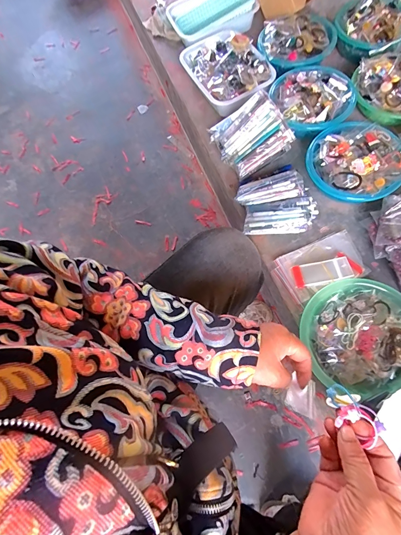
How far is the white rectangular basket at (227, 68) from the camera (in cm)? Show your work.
Edge pixels: (195, 43), (241, 105)
Actual size ≈ 23.0 cm
Apparent size = √((241 − 195)² + (105 − 43)²) = 77 px
Focal length ≈ 290 px
Distance = focal length × actual size ÷ apparent size = 290 × 23.0 ÷ 77 = 86.6 cm
